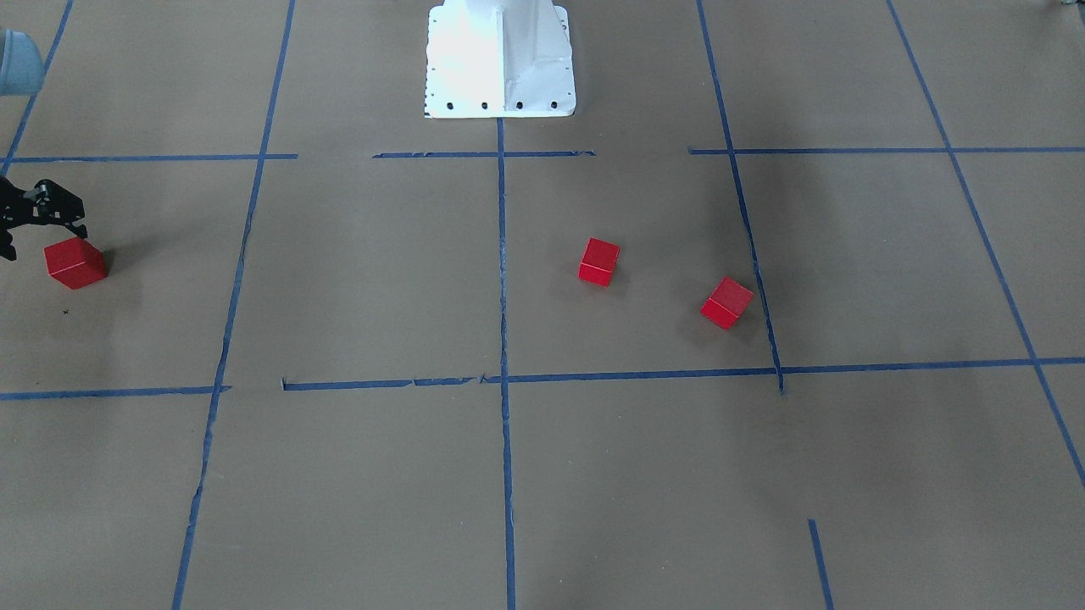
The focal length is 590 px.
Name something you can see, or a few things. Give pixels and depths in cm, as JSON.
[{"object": "red block", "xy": [598, 263], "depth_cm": 86.3}, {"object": "white central pedestal column", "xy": [485, 58], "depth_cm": 99.6}]
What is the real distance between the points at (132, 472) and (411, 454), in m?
0.36
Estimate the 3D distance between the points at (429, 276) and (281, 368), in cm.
24.7
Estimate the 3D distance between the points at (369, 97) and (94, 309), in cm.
54.1
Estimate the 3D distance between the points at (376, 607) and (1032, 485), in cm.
89.4
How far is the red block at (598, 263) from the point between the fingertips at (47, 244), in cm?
76.5
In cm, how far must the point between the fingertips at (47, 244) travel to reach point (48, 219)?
7.7
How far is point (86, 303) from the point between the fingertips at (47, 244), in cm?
9.7
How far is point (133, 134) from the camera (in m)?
0.98
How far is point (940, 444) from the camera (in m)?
0.82
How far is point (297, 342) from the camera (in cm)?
84.4
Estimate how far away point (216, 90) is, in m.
1.03
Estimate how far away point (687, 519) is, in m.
0.77
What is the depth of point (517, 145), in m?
1.01
